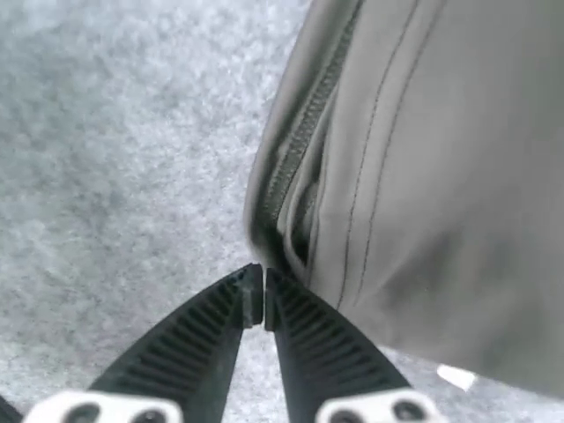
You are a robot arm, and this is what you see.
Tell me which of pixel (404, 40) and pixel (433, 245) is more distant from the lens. pixel (433, 245)
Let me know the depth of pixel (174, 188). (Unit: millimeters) 156
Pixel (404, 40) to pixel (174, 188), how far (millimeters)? 97
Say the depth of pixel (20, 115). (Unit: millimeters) 144
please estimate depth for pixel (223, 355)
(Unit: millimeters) 99
